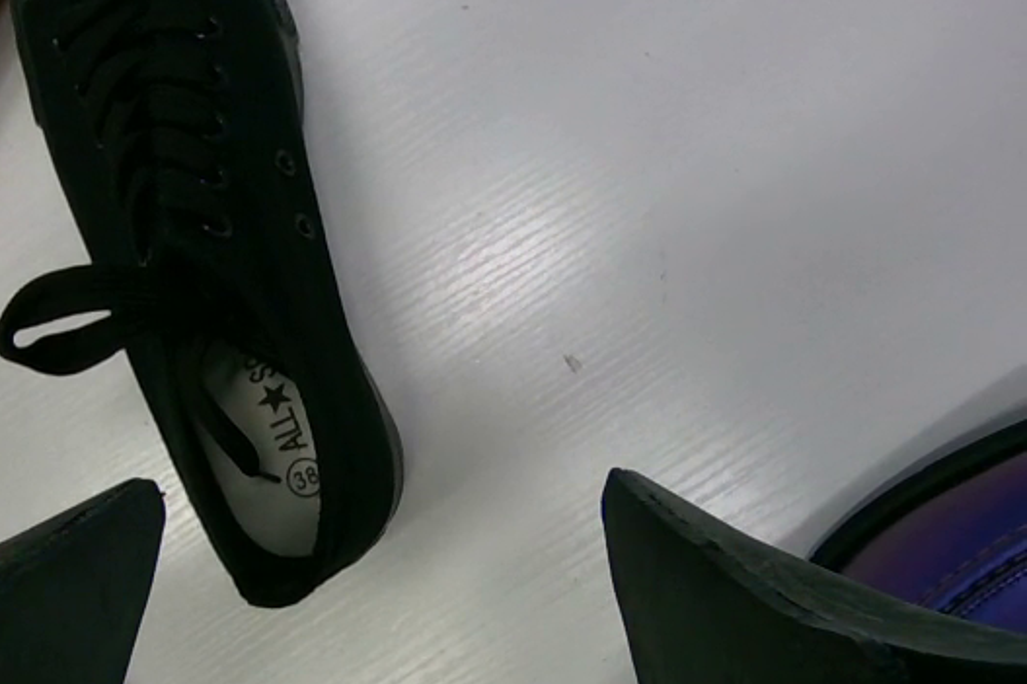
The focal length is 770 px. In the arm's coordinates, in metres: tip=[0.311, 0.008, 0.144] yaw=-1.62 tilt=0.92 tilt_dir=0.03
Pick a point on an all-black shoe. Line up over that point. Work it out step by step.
All-black shoe: at (158, 39)
Going straight down, the gripper lands at: (428, 465)
Offset right in the image ≈ -0.073 m
Offset up in the image ≈ 0.127 m
Image right, in the arm's axes = (cos(yaw), sin(yaw)) = (cos(-1.62), sin(-1.62)) = (-0.049, -0.999)
Image up, in the arm's axes = (-sin(yaw), cos(yaw)) = (0.999, -0.049)
Move = offset right × image right + offset up × image up = -0.073 × (-0.049, -0.999) + 0.127 × (0.999, -0.049) = (0.130, 0.067) m
New position = tip + move = (0.311, 0.008) + (0.130, 0.067) = (0.441, 0.075) m
Length of the move = √(0.130² + 0.067²) = 0.146 m
Lined up before moving (within 0.02 m)? 0.146 ≥ 0.02, so no
